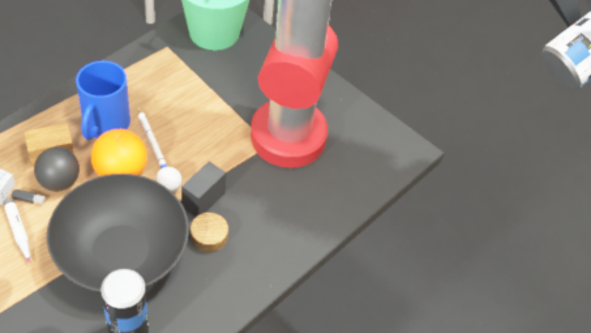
- What is the Euclidean distance between point 513,64 and the box at 204,190 (metres)? Format: JSON
- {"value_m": 1.77}
- how far away is the marker at 17,226 from the camera in this shot
In metres, please. Format: JSON
- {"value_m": 1.20}
- Point 513,64 vs the box at 204,190, which is nearer the lens? Format: JSON
- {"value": "box at 204,190"}
- What is the distance between the camera and point 295,251 (metres)? Format: JSON
- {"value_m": 1.24}
- In terms of distance from the camera, does point 123,332 exceed point 90,137? Format: JSON
- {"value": false}
- What's farther from the viewpoint: point 463,58 or point 273,148? Format: JSON
- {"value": "point 463,58"}
